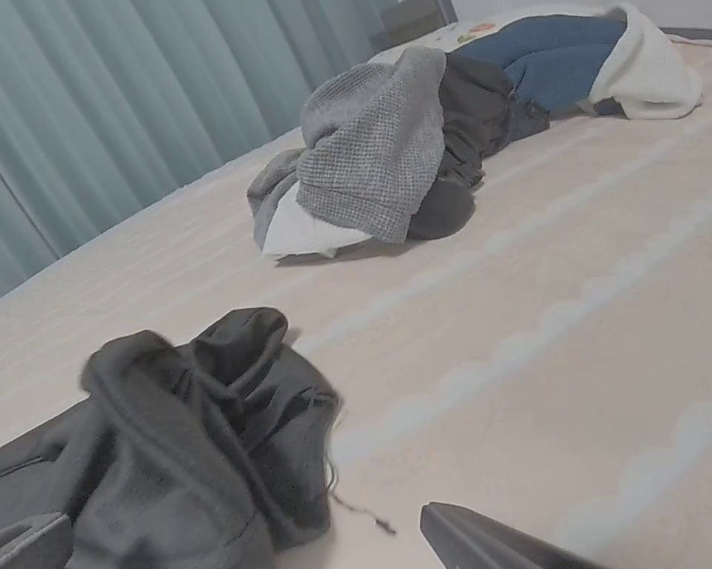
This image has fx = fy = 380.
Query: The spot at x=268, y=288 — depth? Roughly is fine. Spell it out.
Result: eleven inches
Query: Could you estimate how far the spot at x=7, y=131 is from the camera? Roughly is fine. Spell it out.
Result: thirty-nine inches
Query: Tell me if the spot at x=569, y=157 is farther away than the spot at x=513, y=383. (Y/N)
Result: Y
